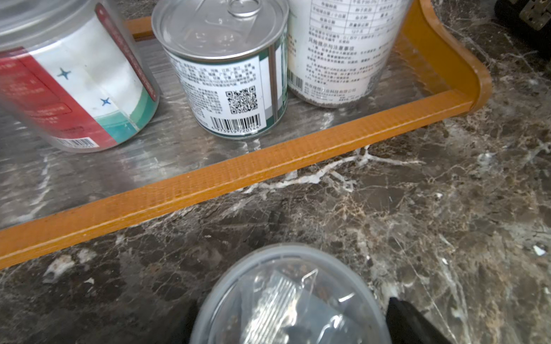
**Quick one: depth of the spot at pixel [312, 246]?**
0.153 m.

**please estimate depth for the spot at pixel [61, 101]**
0.139 m.

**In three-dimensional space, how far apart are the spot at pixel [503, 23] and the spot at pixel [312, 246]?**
0.334 m.

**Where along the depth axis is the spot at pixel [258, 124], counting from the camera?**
0.167 m.

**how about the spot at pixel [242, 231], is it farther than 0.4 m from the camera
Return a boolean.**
False

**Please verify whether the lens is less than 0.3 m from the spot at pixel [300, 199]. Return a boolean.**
True

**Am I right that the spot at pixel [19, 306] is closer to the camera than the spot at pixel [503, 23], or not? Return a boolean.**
True

